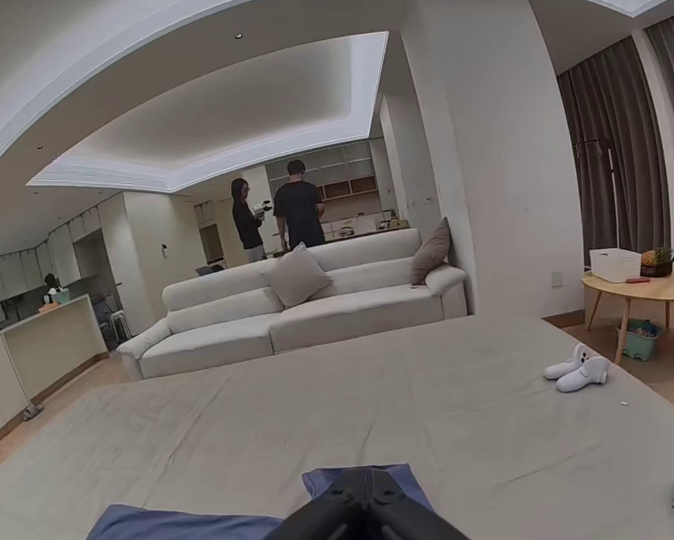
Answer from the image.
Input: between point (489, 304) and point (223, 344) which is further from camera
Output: Point (223, 344)
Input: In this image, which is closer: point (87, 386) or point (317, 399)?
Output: Point (317, 399)
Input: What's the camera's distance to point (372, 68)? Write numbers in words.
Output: Three hundred eleven centimetres
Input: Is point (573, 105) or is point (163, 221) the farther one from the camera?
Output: Point (163, 221)
